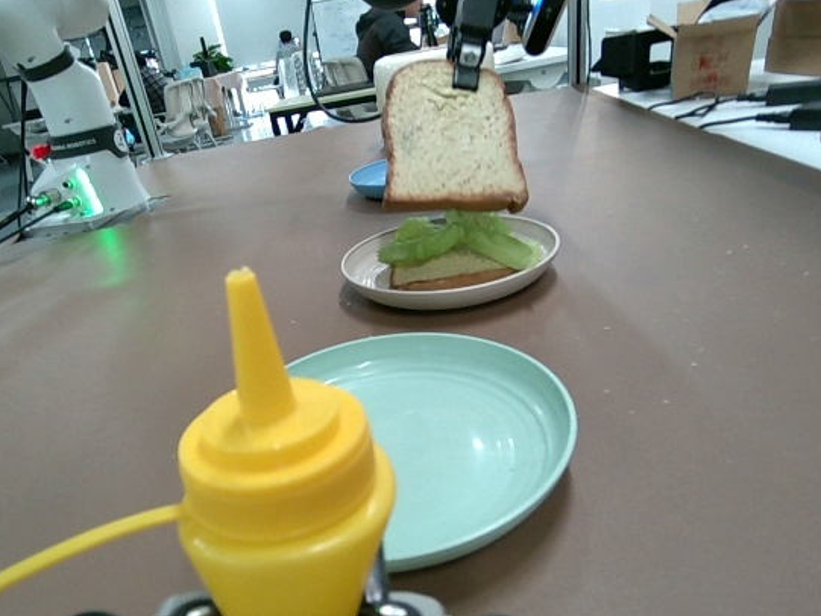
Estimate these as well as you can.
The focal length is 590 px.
For alignment with the mint green plate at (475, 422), would you move the gripper left or right?
In this image, the mint green plate sits on the gripper's right.
I need to know whether the yellow squeeze bottle at (290, 486) is less than 3.4 cm from the hand's fingertips. Write 1 for yes and 0 for no.
0
Tool tip moves 30 cm along its heading. Still short of the mint green plate afterwards? Write 1 for yes and 0 for no.
0
Which direction and how far sideways to align the fingertips with the tan bread slice at (451, 140)?
For the fingers to line up with the tan bread slice at (451, 140), the hand should shift 9.7 cm to the right.
If the end effector travels 20 cm straight along where it's pointed, does it stop short of the tan bread slice at (451, 140)? Write 1 for yes and 0 for no.
1
